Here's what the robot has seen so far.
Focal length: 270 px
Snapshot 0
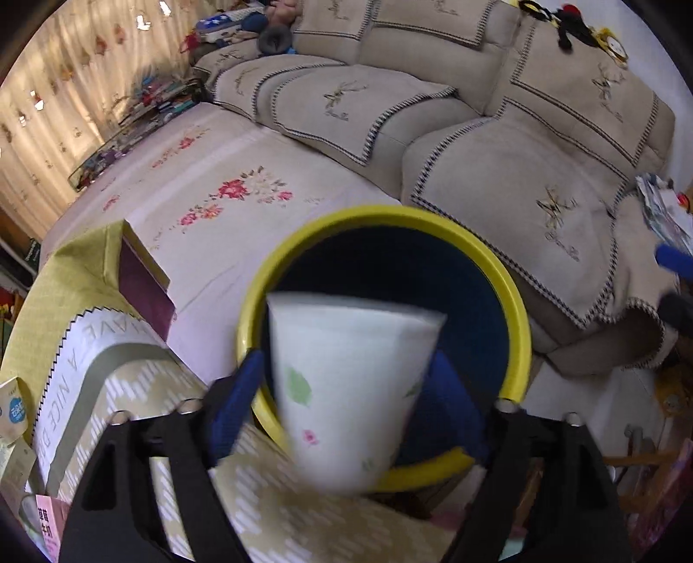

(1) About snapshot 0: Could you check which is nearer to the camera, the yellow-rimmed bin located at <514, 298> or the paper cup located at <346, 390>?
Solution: The paper cup
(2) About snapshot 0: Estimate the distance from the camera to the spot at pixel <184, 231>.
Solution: 84.3 cm
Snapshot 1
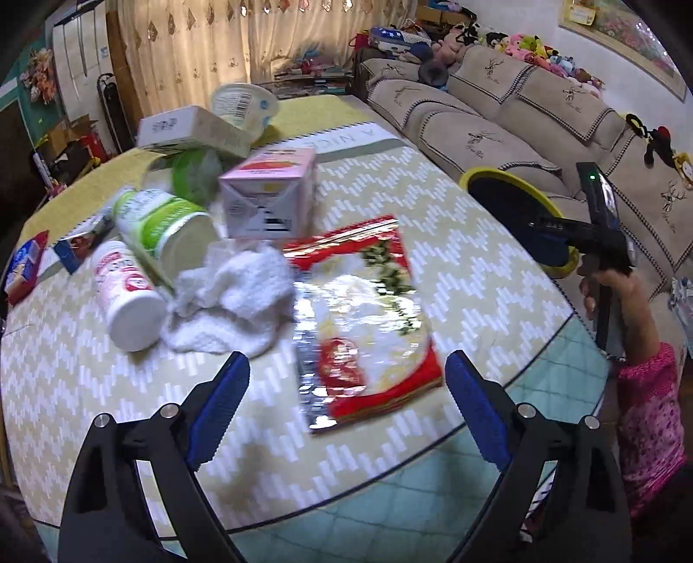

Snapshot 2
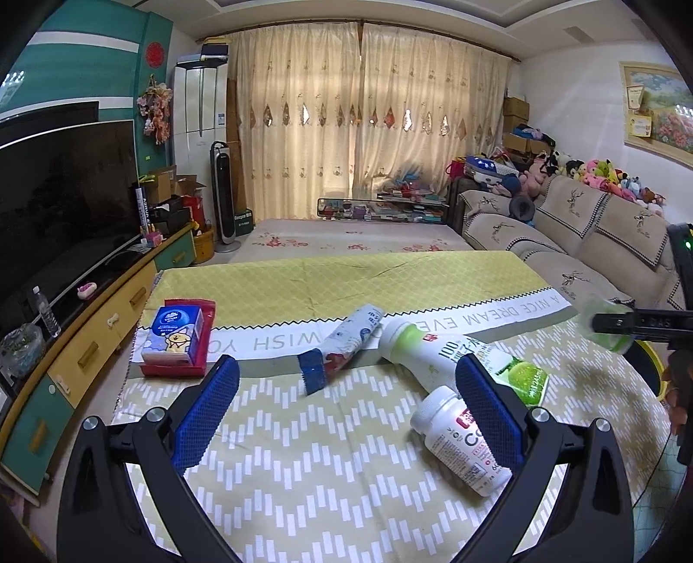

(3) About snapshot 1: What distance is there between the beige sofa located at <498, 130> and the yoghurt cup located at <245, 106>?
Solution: 137.6 cm
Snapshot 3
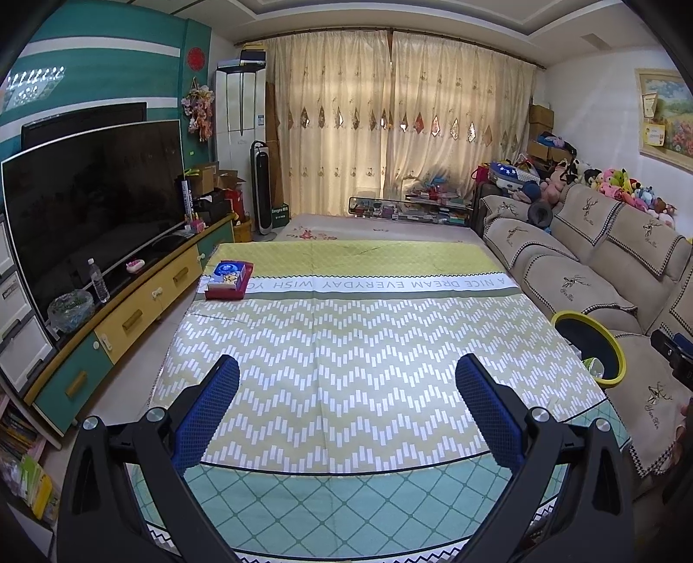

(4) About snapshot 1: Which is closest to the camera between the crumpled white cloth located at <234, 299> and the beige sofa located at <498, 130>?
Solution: The crumpled white cloth
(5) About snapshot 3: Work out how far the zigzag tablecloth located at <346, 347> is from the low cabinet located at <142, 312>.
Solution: 148.4 cm
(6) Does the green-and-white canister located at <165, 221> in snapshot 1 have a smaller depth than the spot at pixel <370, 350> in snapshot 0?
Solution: Nope
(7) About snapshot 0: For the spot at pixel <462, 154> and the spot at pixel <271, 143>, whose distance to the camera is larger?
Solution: The spot at pixel <271, 143>
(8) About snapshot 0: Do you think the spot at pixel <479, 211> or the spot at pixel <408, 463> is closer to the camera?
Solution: The spot at pixel <408, 463>
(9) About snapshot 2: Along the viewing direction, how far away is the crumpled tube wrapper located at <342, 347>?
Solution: 23.4 cm
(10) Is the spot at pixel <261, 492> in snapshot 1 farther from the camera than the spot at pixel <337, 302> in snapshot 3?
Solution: Nope
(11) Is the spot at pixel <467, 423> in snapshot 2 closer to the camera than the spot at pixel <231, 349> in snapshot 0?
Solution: Yep
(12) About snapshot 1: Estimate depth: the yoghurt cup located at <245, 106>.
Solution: 23.1 cm
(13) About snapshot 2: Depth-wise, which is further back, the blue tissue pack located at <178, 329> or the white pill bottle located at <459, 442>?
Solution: The blue tissue pack
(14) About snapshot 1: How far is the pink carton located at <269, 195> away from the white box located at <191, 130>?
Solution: 11.8 cm
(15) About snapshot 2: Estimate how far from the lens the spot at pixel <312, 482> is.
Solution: 14.7 cm
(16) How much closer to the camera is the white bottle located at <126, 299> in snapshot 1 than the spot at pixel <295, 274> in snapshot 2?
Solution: 23.3 cm
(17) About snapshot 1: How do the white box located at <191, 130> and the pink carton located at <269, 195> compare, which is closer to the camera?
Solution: The pink carton
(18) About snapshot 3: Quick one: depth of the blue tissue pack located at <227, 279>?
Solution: 41.5 cm
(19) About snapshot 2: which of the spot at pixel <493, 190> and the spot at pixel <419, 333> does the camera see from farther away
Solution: The spot at pixel <493, 190>
